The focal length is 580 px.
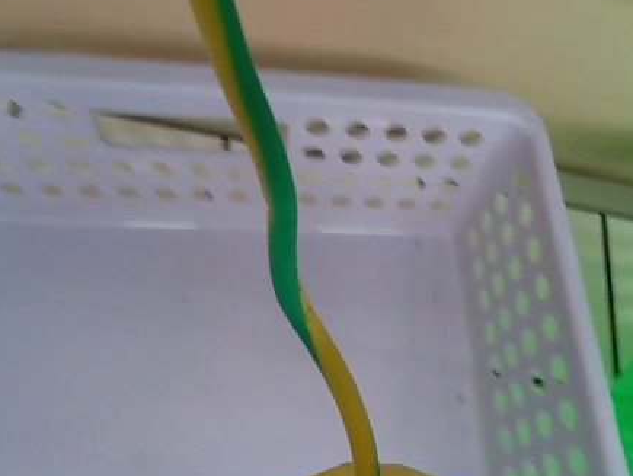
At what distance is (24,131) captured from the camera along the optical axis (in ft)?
0.713

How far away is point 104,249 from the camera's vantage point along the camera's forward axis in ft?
0.826

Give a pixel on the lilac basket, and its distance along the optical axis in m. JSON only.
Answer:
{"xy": [521, 265], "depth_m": 0.207}

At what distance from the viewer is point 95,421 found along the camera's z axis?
0.218 meters

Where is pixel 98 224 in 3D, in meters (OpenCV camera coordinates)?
(-0.093, -0.005, 0.255)

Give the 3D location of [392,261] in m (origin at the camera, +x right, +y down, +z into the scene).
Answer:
(0.035, 0.011, 0.260)

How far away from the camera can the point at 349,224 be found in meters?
0.259

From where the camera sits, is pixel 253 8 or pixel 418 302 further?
pixel 253 8

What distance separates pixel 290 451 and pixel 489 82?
0.654 ft

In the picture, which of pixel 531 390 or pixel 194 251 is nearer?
pixel 531 390

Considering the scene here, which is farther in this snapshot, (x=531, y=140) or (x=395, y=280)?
(x=395, y=280)

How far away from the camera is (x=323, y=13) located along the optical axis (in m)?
0.272

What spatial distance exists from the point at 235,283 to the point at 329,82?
0.308 ft

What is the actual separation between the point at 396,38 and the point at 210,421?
0.191 meters

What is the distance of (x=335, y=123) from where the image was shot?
216 mm

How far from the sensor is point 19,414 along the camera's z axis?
21.7 centimetres

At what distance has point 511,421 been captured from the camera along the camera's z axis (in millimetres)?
206

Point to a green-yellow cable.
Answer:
(284,265)

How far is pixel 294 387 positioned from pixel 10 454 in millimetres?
105
